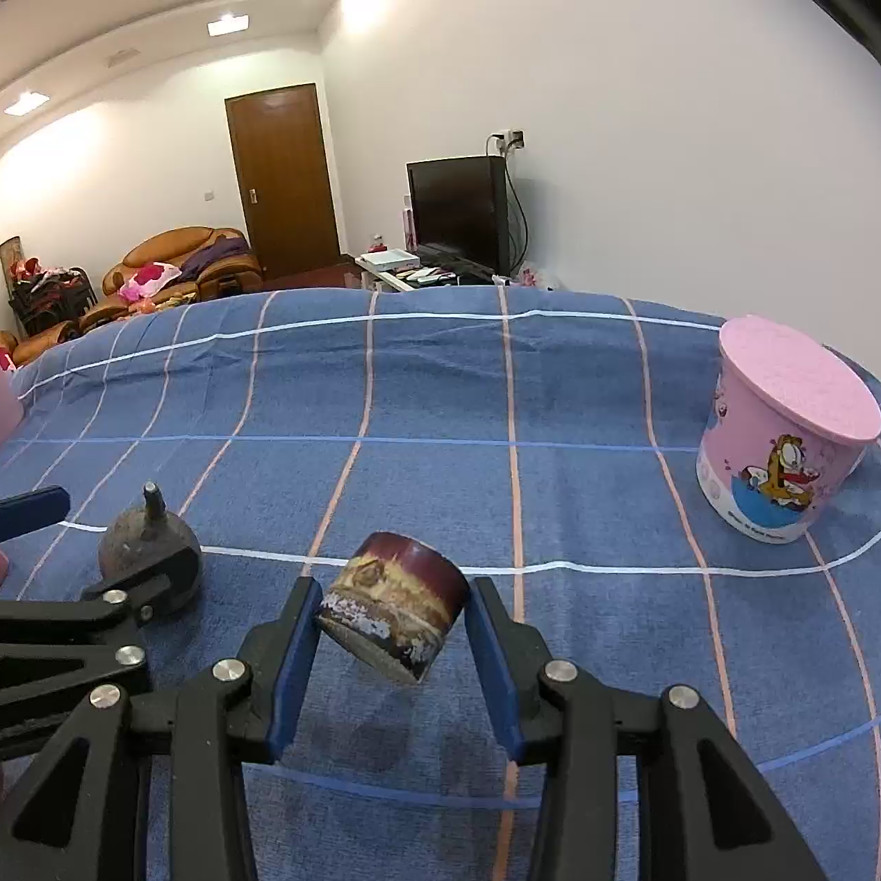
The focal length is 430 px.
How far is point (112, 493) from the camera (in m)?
0.240
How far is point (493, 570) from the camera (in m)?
0.168
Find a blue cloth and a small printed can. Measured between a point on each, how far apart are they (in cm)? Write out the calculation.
Blue cloth: pixel (387, 801), depth ≈ 10.3 cm
Small printed can: pixel (394, 600), depth ≈ 9.8 cm
Gap in the image plane ≈ 7.0 cm
Depth gap = 10.3 - 9.8 = 0.5 cm
Distance = √(gap in the image plane² + depth gap²) = √(7.0² + 0.5²) = 7.0 cm
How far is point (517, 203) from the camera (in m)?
1.239
